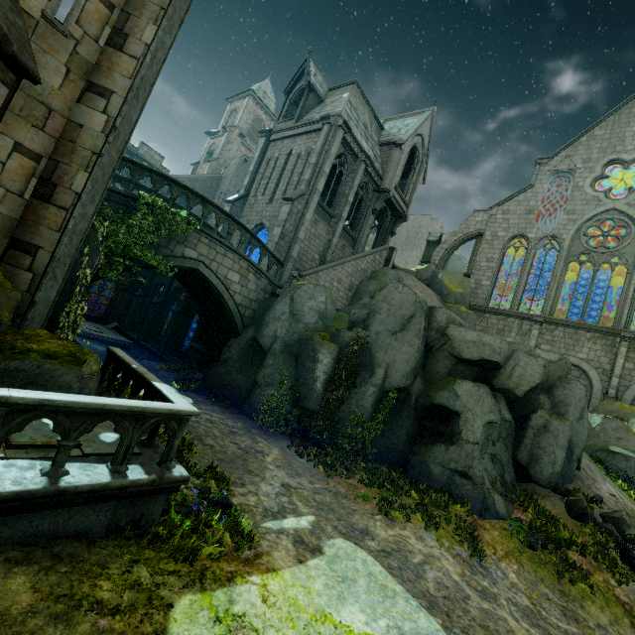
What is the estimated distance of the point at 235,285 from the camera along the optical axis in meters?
14.5

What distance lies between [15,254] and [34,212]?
0.92 m

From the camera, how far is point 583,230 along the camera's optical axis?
80.7ft

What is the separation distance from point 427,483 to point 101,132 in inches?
549

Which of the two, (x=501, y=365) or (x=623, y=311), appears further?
(x=623, y=311)

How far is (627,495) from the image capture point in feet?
47.3

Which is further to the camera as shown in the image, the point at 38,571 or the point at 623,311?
the point at 623,311

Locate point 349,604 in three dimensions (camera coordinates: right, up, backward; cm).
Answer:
(52, -467, -516)

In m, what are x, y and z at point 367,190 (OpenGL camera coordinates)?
(4.05, 10.22, -25.66)

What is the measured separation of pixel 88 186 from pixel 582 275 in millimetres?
55413

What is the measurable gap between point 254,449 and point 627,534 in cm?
1282

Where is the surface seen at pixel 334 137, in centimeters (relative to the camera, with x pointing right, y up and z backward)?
(113, 1174, -2070)

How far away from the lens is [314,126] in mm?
22297

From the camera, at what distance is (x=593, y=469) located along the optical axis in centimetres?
1453

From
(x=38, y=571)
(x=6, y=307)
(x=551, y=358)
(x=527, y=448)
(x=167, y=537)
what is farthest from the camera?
(x=551, y=358)

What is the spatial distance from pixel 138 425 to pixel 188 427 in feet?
18.9

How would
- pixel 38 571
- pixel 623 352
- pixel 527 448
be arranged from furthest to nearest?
1. pixel 623 352
2. pixel 527 448
3. pixel 38 571

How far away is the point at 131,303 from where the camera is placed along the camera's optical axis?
1037 inches

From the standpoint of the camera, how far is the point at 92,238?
774cm

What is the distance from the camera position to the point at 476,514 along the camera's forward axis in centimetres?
1046

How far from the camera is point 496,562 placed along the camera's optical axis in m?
8.71

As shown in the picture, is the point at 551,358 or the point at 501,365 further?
the point at 551,358

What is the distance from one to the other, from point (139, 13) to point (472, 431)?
15.4 meters
